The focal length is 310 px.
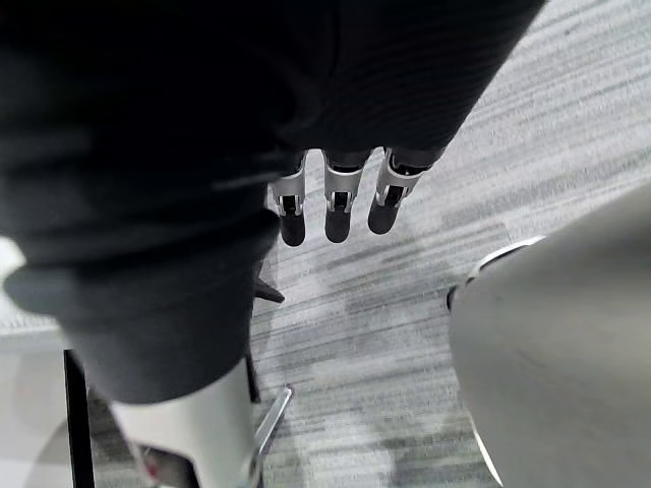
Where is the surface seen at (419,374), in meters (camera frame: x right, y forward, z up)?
(0.181, 0.537, -0.207)

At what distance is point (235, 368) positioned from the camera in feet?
0.232

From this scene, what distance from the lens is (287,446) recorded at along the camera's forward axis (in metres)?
0.610

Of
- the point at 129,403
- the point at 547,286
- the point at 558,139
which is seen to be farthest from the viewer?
the point at 558,139

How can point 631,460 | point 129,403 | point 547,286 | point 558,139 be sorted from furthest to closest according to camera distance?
point 558,139 > point 547,286 > point 631,460 > point 129,403

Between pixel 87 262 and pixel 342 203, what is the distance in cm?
13.4

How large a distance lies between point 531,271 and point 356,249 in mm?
481

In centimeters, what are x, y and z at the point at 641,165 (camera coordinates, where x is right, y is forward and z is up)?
(48.7, 45.0, 13.7)

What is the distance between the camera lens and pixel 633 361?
0.087 meters

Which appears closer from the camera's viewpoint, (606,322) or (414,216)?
(606,322)

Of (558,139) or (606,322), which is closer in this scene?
(606,322)

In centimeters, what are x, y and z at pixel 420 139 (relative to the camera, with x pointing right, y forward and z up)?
(2.6, 7.6, 2.9)

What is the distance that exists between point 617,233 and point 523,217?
470 millimetres

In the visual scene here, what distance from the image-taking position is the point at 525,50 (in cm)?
52.9

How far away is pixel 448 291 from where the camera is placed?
1.753ft

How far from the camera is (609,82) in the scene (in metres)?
0.476

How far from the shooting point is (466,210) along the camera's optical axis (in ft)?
1.760

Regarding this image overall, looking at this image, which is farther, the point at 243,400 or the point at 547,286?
the point at 547,286

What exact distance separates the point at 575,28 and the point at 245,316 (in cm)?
74.0

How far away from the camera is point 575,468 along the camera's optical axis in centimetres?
10.2

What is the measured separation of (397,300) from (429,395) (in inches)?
6.65

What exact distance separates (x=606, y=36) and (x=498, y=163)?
26.2cm

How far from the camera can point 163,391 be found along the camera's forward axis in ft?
0.202
